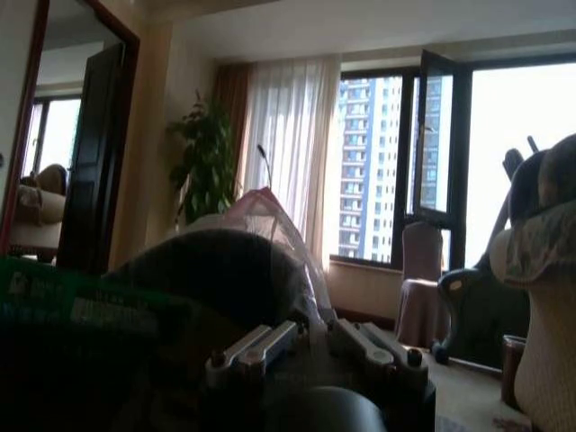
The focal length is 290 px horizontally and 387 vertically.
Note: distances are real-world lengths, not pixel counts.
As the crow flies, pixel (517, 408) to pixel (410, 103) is 105.2 in.
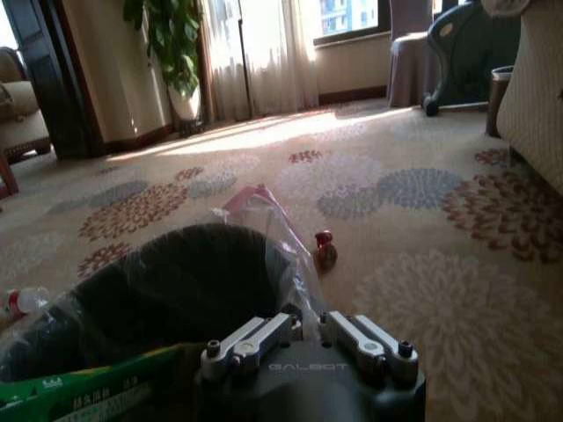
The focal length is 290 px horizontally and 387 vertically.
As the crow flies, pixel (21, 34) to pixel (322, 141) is 125.6 in.
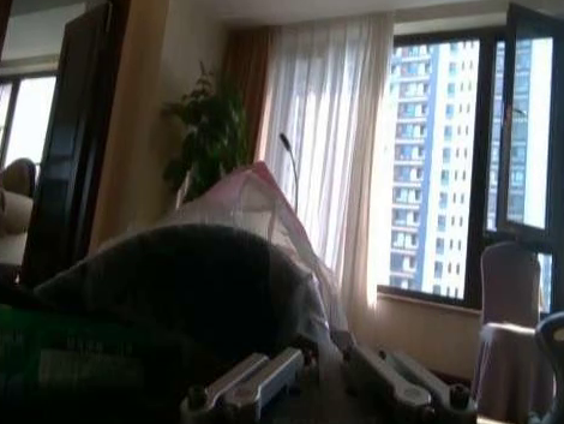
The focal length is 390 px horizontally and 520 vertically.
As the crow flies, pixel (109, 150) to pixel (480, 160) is 121.1 in.
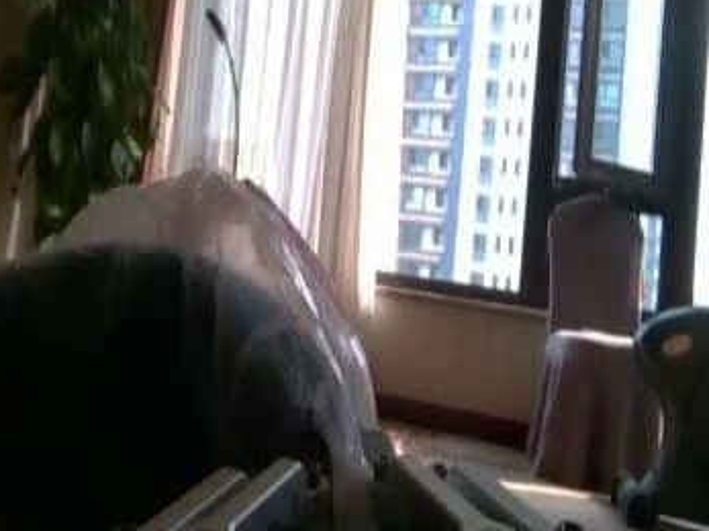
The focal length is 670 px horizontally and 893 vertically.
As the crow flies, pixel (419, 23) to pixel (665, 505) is 81.1 in.
